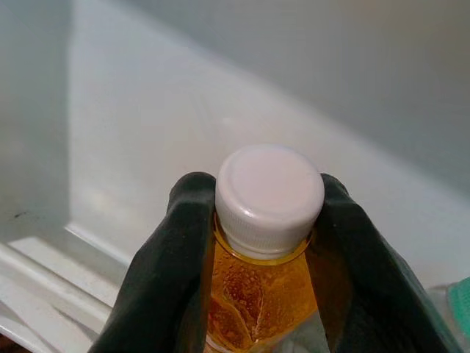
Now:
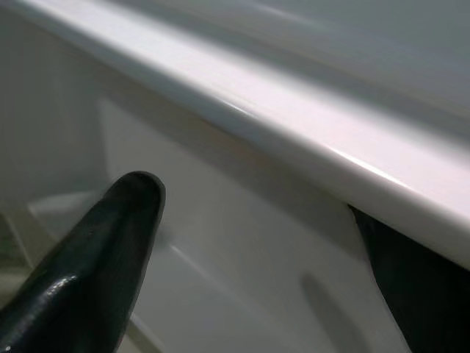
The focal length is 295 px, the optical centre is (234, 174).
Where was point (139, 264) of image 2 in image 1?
on the gripper
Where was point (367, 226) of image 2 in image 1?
on the gripper
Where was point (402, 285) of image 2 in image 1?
on the gripper
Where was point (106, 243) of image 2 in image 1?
on the gripper
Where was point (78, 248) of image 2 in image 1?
on the gripper
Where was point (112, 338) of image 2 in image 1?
on the gripper
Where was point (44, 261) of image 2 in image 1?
on the gripper
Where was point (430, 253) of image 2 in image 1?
on the gripper
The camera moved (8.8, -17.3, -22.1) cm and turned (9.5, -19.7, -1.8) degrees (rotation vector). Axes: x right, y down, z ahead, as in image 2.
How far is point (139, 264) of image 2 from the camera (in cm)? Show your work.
Same point in image 1: it moves with the camera, so can't triangulate
Estimated depth ≈ 8.0 cm
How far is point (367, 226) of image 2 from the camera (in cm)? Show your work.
Same point in image 1: it moves with the camera, so can't triangulate
Estimated depth ≈ 8.1 cm
